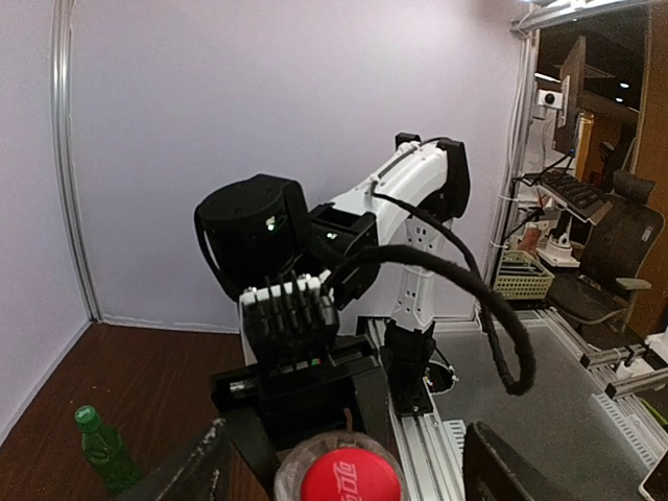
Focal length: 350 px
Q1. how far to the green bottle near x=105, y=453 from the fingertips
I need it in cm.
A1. 42.3

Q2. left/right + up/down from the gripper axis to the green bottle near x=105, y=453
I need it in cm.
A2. left by 30.0, down by 26.7

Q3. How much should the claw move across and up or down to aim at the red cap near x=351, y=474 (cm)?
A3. right by 0.1, down by 0.3

